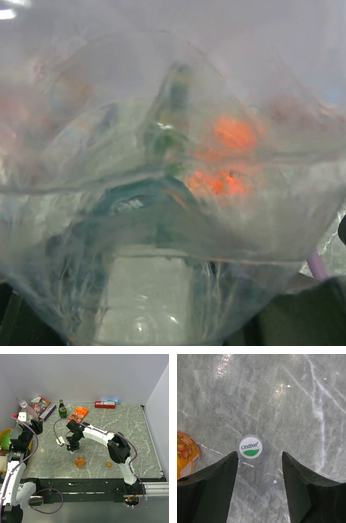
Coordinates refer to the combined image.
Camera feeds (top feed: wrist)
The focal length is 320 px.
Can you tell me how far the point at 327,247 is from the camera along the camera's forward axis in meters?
0.527

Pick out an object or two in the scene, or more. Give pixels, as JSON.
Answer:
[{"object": "translucent bottle", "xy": [157, 223]}]

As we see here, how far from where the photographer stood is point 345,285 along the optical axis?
0.033 meters

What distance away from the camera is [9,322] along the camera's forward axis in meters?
0.053

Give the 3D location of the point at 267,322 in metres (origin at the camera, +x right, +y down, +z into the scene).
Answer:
(0.016, 0.025, 0.053)

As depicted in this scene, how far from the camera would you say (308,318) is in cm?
3.9

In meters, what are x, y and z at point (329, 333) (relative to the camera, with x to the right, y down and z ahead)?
(0.017, 0.018, 0.035)

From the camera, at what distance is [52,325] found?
0.072 metres

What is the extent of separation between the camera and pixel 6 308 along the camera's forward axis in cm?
5.1

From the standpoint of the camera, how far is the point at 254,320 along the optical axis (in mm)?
54

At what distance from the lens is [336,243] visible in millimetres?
536
